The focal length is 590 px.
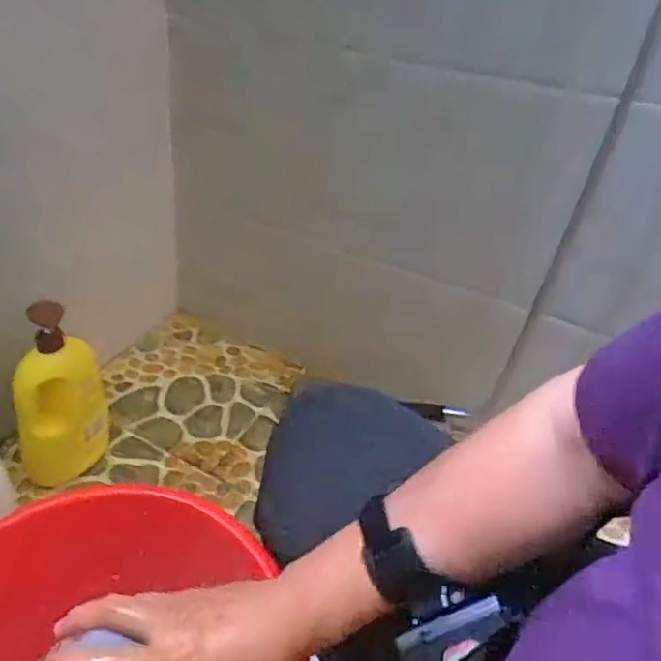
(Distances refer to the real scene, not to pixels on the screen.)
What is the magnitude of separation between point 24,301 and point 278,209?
0.49m

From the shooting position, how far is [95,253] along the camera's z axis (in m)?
1.05

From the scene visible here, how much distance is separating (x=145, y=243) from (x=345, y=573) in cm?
83.3

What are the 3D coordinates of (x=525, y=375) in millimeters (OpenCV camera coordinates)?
(303, 70, 955)

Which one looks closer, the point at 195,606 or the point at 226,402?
the point at 195,606

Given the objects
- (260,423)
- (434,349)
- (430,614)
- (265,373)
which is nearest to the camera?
(430,614)

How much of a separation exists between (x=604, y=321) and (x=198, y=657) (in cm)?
72.0

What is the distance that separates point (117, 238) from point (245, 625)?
0.82 m

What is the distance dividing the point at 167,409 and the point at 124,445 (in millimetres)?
121

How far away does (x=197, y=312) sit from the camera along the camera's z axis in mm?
1249

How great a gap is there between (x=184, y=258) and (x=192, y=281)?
66 millimetres

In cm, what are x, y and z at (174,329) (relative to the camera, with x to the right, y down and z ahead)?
(-33.2, -0.2, 123.6)

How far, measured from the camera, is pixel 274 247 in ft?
3.72

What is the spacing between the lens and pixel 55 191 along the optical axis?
2.953ft

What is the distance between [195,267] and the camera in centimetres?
115.6

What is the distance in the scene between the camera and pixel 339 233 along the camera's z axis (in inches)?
42.69

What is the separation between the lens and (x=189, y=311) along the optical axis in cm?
123.6

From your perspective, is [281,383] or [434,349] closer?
[434,349]

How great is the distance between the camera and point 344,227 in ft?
3.50

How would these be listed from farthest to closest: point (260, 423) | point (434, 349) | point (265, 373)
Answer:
point (265, 373) > point (260, 423) > point (434, 349)

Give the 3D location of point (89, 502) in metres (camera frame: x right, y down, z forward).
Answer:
(-0.216, 0.154, 0.526)

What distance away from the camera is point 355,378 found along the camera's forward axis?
0.99 metres

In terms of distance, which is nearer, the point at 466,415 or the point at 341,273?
the point at 466,415
